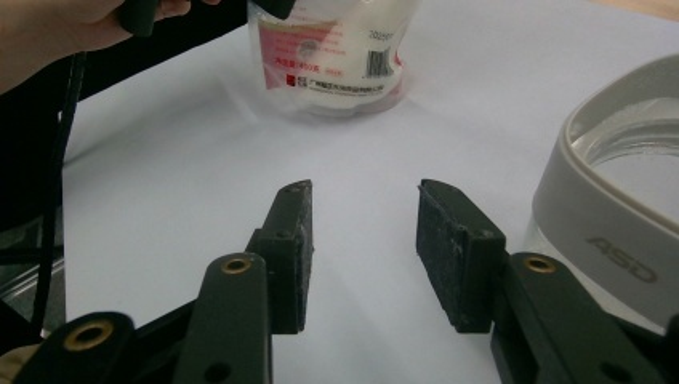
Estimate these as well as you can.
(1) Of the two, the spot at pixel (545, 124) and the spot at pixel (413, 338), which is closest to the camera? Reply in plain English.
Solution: Comparing how far the spot at pixel (545, 124) and the spot at pixel (413, 338) are from the camera, the nearer is the spot at pixel (413, 338).
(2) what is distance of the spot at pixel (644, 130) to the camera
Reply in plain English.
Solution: From where the picture was taken, the spot at pixel (644, 130) is about 0.121 m away.
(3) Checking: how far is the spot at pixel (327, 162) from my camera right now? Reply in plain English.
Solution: The camera sees the spot at pixel (327, 162) at a depth of 0.266 m.
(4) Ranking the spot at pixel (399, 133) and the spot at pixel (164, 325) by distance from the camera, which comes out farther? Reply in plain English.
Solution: Between the spot at pixel (399, 133) and the spot at pixel (164, 325), the one lying at greater depth is the spot at pixel (399, 133).
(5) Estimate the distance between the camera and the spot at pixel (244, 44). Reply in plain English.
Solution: The photo places the spot at pixel (244, 44) at a depth of 0.425 m.
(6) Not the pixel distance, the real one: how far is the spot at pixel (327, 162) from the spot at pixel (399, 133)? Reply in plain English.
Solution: distance from the spot at pixel (327, 162) to the spot at pixel (399, 133) is roughly 0.060 m
